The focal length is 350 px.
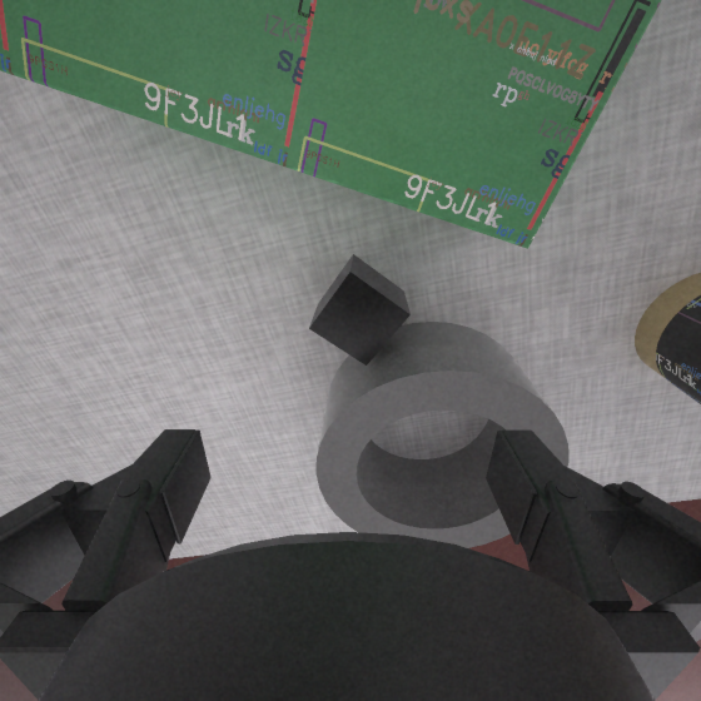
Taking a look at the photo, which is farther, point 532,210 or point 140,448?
point 140,448

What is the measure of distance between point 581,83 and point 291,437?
0.665 ft

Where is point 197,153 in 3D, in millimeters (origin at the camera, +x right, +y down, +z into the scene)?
(-65, -83, 148)

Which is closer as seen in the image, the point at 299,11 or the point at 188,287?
the point at 299,11

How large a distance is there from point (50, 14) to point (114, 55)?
0.054ft

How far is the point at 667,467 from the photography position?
21.6 centimetres

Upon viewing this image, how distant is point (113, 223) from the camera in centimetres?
16.3

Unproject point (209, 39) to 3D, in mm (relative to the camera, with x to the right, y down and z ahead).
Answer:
(-36, -81, 91)

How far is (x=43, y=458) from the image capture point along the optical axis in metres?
0.24

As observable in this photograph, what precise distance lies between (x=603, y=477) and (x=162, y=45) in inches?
11.60

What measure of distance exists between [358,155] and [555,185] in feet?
0.19

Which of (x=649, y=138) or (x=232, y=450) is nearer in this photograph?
(x=649, y=138)

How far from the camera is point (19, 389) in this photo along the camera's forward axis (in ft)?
0.69

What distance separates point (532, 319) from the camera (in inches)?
6.91

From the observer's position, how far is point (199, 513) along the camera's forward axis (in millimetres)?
258

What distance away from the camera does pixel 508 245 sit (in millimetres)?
159

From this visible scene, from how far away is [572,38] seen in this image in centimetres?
8.8
